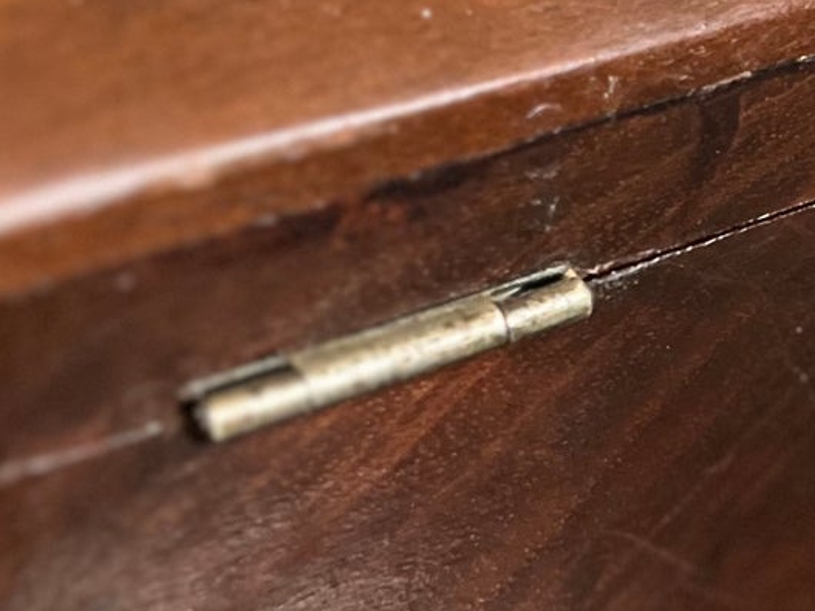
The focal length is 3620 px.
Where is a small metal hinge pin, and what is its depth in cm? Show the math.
Pixel: (385, 354)
Endpoints: (189, 421), (588, 286)
Size in the image = √((588 − 189)² + (421 − 286)²) = 421 px
Actual size ≈ 3.0 cm
Distance = focal length × actual size ÷ size in the image = 3620 × 3.0 ÷ 421 = 25.8 cm
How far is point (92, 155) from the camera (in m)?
0.241
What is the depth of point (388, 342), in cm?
25.8
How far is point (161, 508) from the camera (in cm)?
25.4
